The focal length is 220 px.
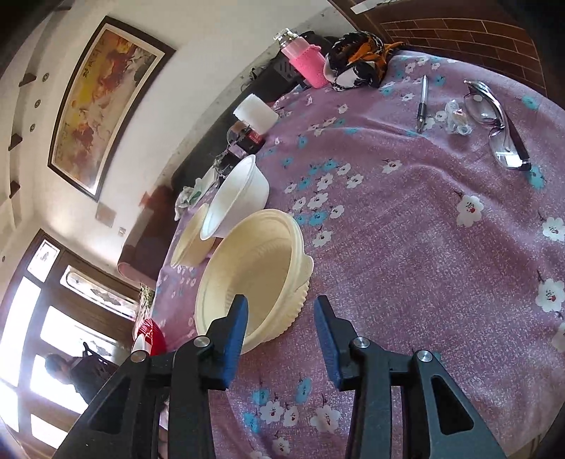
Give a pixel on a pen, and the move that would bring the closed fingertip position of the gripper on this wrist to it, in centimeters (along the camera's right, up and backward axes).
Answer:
(422, 102), offset (17.0, 20.4, -4.5)

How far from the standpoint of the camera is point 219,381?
0.201ft

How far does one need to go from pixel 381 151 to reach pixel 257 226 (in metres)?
0.16

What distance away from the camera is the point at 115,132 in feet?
4.65

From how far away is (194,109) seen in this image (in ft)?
4.86

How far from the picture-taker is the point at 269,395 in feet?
0.51

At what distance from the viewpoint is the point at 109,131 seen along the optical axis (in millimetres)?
1392

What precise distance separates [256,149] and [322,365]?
1.625 feet

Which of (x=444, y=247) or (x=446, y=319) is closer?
(x=446, y=319)

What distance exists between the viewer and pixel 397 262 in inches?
5.48

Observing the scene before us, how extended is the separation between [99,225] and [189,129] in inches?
73.65

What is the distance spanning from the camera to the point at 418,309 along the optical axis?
11.2 centimetres

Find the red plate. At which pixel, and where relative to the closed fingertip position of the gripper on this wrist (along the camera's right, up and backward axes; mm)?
[154,335], offset (-228, -131, -193)

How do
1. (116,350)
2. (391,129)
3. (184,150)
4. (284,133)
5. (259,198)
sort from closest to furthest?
(391,129)
(259,198)
(284,133)
(184,150)
(116,350)

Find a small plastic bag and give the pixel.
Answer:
[457,118]

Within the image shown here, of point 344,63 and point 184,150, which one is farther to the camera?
point 184,150

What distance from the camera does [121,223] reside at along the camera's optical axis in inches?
86.34

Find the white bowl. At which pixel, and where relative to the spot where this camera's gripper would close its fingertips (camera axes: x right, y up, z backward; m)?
(237, 198), offset (-0.052, 0.092, -0.129)

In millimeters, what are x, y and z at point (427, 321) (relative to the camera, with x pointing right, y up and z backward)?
(91, -48, -104)

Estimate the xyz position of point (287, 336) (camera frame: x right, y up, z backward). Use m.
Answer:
(0.007, -0.082, -0.180)

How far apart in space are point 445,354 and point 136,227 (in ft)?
6.02
